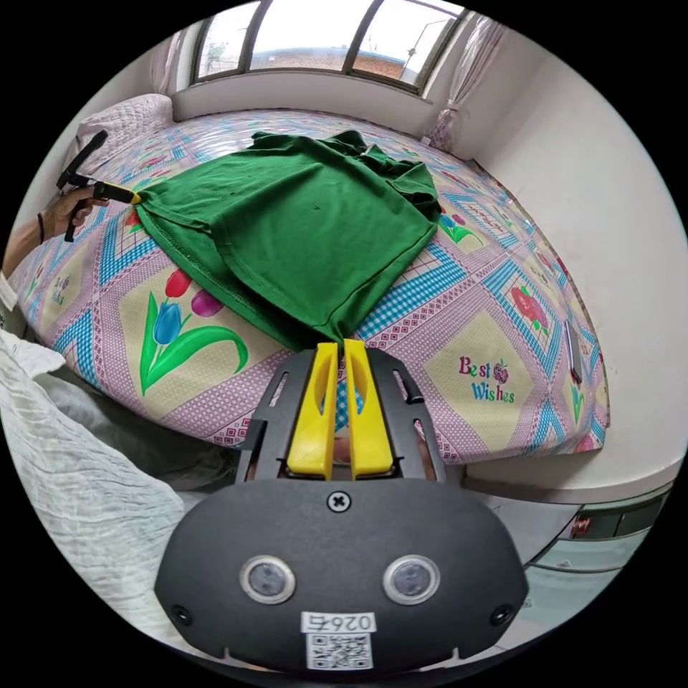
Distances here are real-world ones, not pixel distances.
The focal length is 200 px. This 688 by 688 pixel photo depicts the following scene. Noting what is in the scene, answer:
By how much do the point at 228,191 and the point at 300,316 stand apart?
0.30 metres

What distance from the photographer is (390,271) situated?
25.1 centimetres

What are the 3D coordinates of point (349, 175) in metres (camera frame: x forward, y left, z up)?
(0.318, -0.009, 0.341)

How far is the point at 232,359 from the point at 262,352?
3.1 centimetres

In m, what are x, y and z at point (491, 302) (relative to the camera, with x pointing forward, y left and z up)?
(0.299, -0.261, 0.079)

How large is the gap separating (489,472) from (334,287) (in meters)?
1.20

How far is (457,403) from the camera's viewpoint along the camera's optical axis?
0.22 m

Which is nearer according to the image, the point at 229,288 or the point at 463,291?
the point at 229,288

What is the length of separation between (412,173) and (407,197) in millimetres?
146

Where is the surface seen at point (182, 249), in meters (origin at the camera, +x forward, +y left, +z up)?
(0.200, 0.220, 0.130)

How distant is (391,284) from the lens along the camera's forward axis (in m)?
0.25

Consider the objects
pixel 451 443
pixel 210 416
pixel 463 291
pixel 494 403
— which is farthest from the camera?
pixel 463 291

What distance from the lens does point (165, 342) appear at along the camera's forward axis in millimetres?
167

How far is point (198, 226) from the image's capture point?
0.710ft

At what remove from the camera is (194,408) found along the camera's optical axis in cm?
15.1

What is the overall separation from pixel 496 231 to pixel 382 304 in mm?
590

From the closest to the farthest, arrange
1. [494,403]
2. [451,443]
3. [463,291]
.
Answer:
[451,443]
[494,403]
[463,291]

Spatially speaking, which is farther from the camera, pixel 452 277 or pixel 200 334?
pixel 452 277

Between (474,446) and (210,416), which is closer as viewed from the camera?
(210,416)

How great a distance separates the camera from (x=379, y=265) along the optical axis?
0.830ft

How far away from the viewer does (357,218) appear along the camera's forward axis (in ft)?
0.91

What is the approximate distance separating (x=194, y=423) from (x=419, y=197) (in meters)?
0.55

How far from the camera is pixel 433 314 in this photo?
25.1cm
